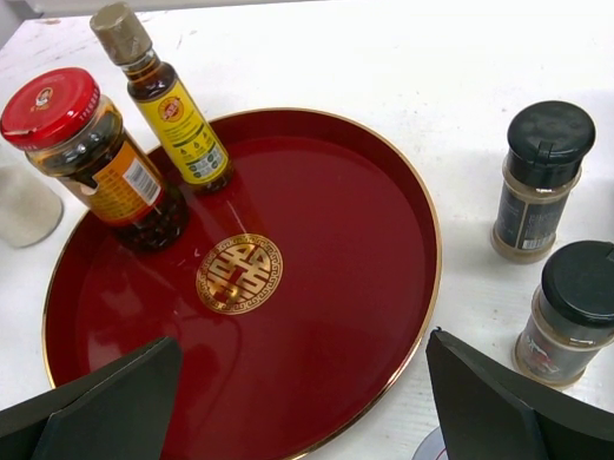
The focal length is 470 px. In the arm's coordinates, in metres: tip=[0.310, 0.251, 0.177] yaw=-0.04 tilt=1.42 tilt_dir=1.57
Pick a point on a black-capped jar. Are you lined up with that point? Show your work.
Black-capped jar: at (553, 133)
Where the gripper would land if it went straight down: (371, 446)
Offset right in the picture ≈ 0.115 m
Offset up in the picture ≈ 0.123 m
Picture right, in the arm's axes = (cos(yaw), sin(yaw)) = (cos(-0.04), sin(-0.04)) = (0.999, -0.040)
Picture up, in the arm's axes = (-sin(yaw), cos(yaw)) = (0.040, 0.999)
Move = offset right × picture right + offset up × picture up = 0.115 × (0.999, -0.040) + 0.123 × (0.040, 0.999) = (0.120, 0.118) m
Target = tip + move = (0.310, 0.251) + (0.120, 0.118) = (0.430, 0.369) m
Length of the move = √(0.120² + 0.118²) = 0.168 m
Lined up (within 0.02 m)? 0.168 ≥ 0.02, so no
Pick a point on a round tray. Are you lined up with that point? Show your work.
Round tray: at (319, 236)
Where the gripper would land if it went straight down: (371, 446)
Offset right in the picture ≈ -0.028 m
Offset up in the picture ≈ 0.154 m
Picture right, in the arm's axes = (cos(yaw), sin(yaw)) = (cos(-0.04), sin(-0.04)) = (0.999, -0.040)
Picture up, in the arm's axes = (-sin(yaw), cos(yaw)) = (0.040, 0.999)
Move = offset right × picture right + offset up × picture up = -0.028 × (0.999, -0.040) + 0.154 × (0.040, 0.999) = (-0.022, 0.155) m
Target = tip + move = (0.310, 0.251) + (-0.022, 0.155) = (0.288, 0.406) m
Length of the move = √((-0.022)² + 0.155²) = 0.157 m
Lined up (within 0.02 m)? 0.157 ≥ 0.02, so no
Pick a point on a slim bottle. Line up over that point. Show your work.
Slim bottle: at (191, 144)
Where the gripper would land if it went straight down: (371, 446)
Offset right in the picture ≈ -0.115 m
Offset up in the picture ≈ 0.216 m
Picture right, in the arm's axes = (cos(yaw), sin(yaw)) = (cos(-0.04), sin(-0.04)) = (0.999, -0.040)
Picture up, in the arm's axes = (-sin(yaw), cos(yaw)) = (0.040, 0.999)
Move = offset right × picture right + offset up × picture up = -0.115 × (0.999, -0.040) + 0.216 × (0.040, 0.999) = (-0.106, 0.220) m
Target = tip + move = (0.310, 0.251) + (-0.106, 0.220) = (0.204, 0.471) m
Length of the move = √((-0.106)² + 0.220²) = 0.244 m
Lined up before the move (within 0.02 m)? 0.244 ≥ 0.02, so no
